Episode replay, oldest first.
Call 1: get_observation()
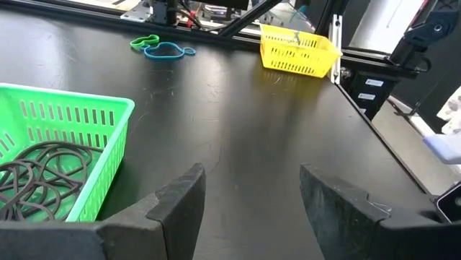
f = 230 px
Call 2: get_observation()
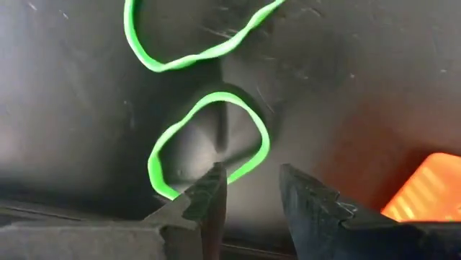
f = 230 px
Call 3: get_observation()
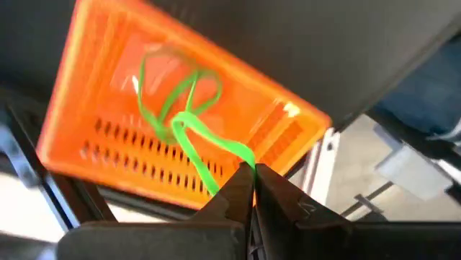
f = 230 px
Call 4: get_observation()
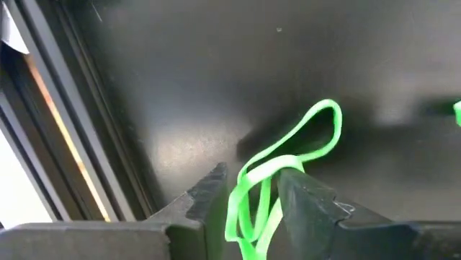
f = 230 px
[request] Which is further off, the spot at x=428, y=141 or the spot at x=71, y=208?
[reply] Of the spot at x=428, y=141 and the spot at x=71, y=208, the camera is farther from the spot at x=71, y=208.
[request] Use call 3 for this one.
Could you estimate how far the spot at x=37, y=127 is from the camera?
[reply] The spot at x=37, y=127 is at a depth of 182 millimetres.
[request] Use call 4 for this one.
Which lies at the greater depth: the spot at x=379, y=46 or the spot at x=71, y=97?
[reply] Out of the spot at x=379, y=46 and the spot at x=71, y=97, the one further from the camera is the spot at x=71, y=97.
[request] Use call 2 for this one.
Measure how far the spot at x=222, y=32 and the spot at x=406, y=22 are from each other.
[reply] Going straight from the spot at x=222, y=32 to the spot at x=406, y=22 covers 75 millimetres.
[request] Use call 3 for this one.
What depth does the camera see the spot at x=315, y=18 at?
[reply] Seen from the camera, the spot at x=315, y=18 lies at a depth of 174 millimetres.
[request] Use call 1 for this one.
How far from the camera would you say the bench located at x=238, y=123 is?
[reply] Relative to the camera, the bench located at x=238, y=123 sits at a depth of 303 millimetres.
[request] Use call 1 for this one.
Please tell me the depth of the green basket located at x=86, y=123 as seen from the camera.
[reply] The camera sees the green basket located at x=86, y=123 at a depth of 207 millimetres.
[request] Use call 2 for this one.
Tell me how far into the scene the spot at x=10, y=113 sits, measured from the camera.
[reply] The camera sees the spot at x=10, y=113 at a depth of 110 millimetres.
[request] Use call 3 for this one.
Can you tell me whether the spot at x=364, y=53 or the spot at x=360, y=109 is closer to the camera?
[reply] Of the spot at x=364, y=53 and the spot at x=360, y=109, the lower depth value goes to the spot at x=364, y=53.
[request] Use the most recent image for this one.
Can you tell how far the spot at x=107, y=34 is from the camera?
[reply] Along the camera's viewing axis, the spot at x=107, y=34 is 116 millimetres out.
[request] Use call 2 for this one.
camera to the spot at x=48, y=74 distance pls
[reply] In camera coordinates, the spot at x=48, y=74 has a depth of 101 millimetres.
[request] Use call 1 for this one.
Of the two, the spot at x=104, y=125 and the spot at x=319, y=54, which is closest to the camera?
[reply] When the spot at x=104, y=125 and the spot at x=319, y=54 are compared by distance to the camera, the closer is the spot at x=104, y=125.
